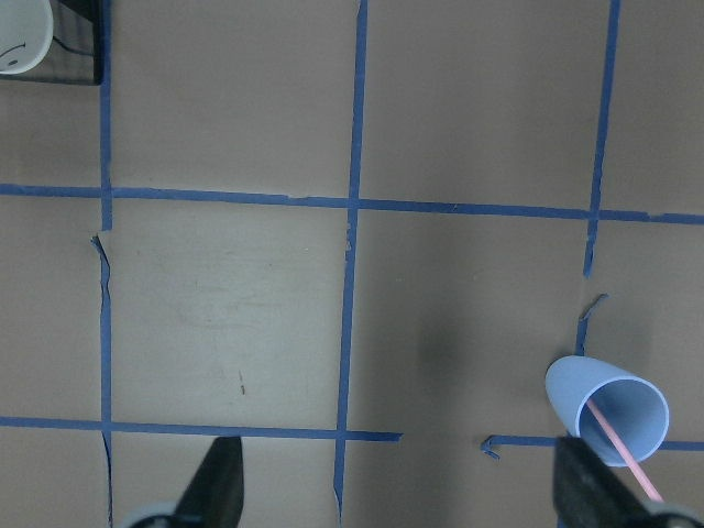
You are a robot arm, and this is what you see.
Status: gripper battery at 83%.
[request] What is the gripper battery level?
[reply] The gripper battery is at 83%.
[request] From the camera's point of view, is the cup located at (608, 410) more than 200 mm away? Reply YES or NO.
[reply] YES
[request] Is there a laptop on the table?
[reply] No, there is no laptop in view.
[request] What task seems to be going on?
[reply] Possibly handling a cup and a stick
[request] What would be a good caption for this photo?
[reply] A light blue cup with a pink stick inside lies on a surface marked with blue tape.
